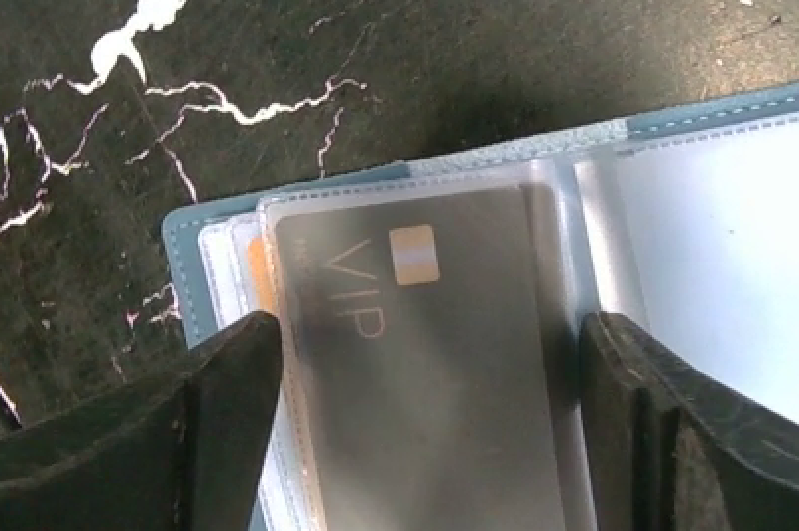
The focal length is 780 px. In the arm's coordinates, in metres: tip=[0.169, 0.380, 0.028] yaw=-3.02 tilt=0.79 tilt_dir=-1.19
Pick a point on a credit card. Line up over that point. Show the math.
Credit card: at (419, 318)
Spot straight below the gripper: (428, 324)
Error right in the picture: about -0.001 m
Error up in the picture: about 0.003 m
Picture right, in the arm's axes = (cos(yaw), sin(yaw)) = (cos(-3.02), sin(-3.02)) = (-0.993, -0.121)
Picture up, in the arm's axes = (-sin(yaw), cos(yaw)) = (0.121, -0.993)
Move = error right * picture right + error up * picture up = -0.001 * (-0.993, -0.121) + 0.003 * (0.121, -0.993) = (0.001, -0.003) m
New position = tip + move = (0.169, 0.380) + (0.001, -0.003) = (0.170, 0.377) m
Length of the move = sqrt(0.001^2 + (-0.003)^2) = 0.003 m
Lined up before the move (within 0.02 m)? 0.003 < 0.02, so yes
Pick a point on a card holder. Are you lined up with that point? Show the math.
Card holder: at (798, 234)
Spot straight below the gripper: (428, 324)
Error right in the picture: about 0.067 m
Error up in the picture: about 0.019 m
Picture right, in the arm's axes = (cos(yaw), sin(yaw)) = (cos(-3.02), sin(-3.02)) = (-0.993, -0.121)
Picture up, in the arm's axes = (-sin(yaw), cos(yaw)) = (0.121, -0.993)
Move = error right * picture right + error up * picture up = 0.067 * (-0.993, -0.121) + 0.019 * (0.121, -0.993) = (-0.064, -0.027) m
New position = tip + move = (0.169, 0.380) + (-0.064, -0.027) = (0.105, 0.353) m
Length of the move = sqrt((-0.064)^2 + (-0.027)^2) = 0.069 m
Lined up (within 0.02 m)? 0.069 >= 0.02, so no
